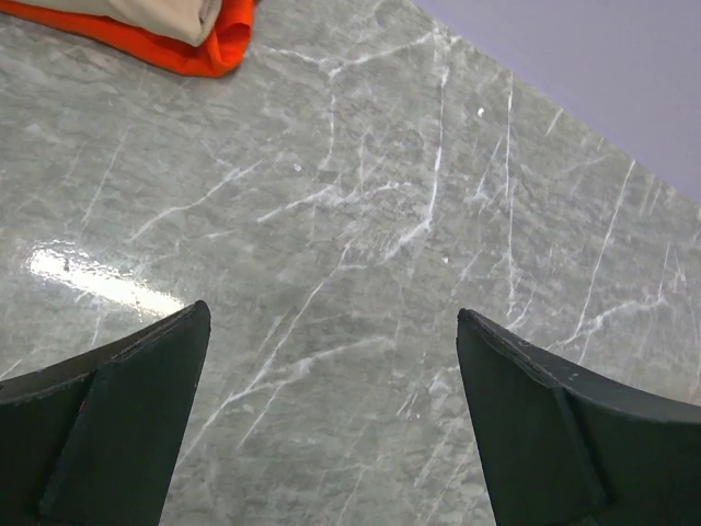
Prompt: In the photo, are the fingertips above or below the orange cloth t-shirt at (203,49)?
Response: In the photo, the fingertips are below the orange cloth t-shirt at (203,49).

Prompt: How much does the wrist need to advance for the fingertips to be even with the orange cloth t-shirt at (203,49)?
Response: Still 28 cm.

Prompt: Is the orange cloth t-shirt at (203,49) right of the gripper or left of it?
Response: My answer: left.

